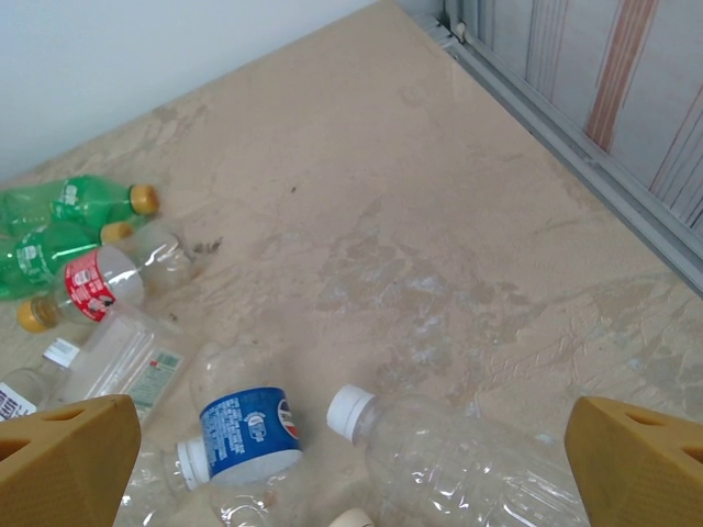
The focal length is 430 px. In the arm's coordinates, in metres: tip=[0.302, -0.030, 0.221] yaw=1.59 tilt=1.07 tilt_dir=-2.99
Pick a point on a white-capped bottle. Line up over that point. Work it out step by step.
White-capped bottle: pixel (445, 466)
Where the gripper would land: (426, 490)
Offset right in the picture ≈ 0.010 m
Offset up in the picture ≈ 0.011 m
Picture right, in the arm's axes = (cos(yaw), sin(yaw)) = (cos(1.59), sin(1.59)) = (-0.019, 1.000)
Picture up, in the arm's axes = (-sin(yaw), cos(yaw)) = (-1.000, -0.019)
Move = offset right × picture right + offset up × picture up = 0.010 × (-0.019, 1.000) + 0.011 × (-1.000, -0.019) = (-0.011, 0.010) m
Goal = tip + move = (0.302, -0.030) + (-0.011, 0.010) = (0.291, -0.020) m
Length of the move = √((-0.011)² + 0.010²) = 0.015 m
Lined up before moving (within 0.02 m)? 0.015 < 0.02, so yes
